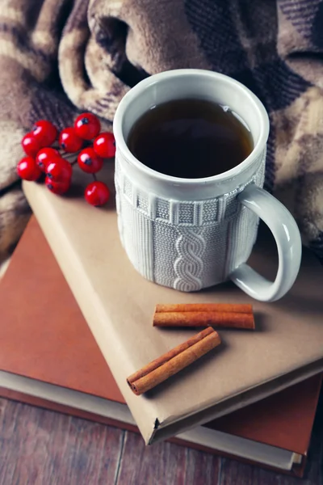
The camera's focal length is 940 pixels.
100 centimetres — is the mug at (203,206) closer than that to the camera?
Answer: yes
Looking at this photo, what's the depth of the spot at (195,204) (cm)? Number only.
Answer: 52.8
Camera distance of the cinnamon stick at (204,319) (cm)? Number only.
Answer: 58.8
Which one is more in the foreground, the spot at (55,301) or the mug handle?
Answer: mug handle
Judging from the image, how far is the mug rim at (184,73) from the cinnamon stick at (204,319) (cm)? Number only.
Answer: 15.2
What's the 3D distance the mug at (203,206) to the mug handle at (283,242) (cm)? Number only.
Answer: 4.9
